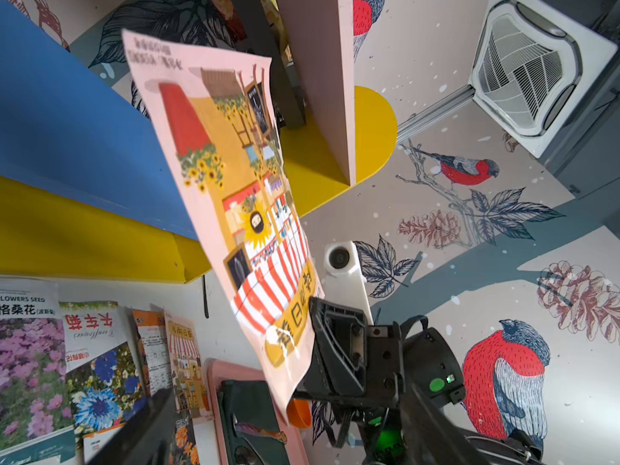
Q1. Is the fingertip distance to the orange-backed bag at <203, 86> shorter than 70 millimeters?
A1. no

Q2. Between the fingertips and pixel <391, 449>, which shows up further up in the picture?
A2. the fingertips

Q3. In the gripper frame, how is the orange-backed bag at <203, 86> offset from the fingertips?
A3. 38 millimeters to the left, then 85 millimeters up, then 81 millimeters forward

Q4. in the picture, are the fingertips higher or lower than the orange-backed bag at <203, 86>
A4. lower

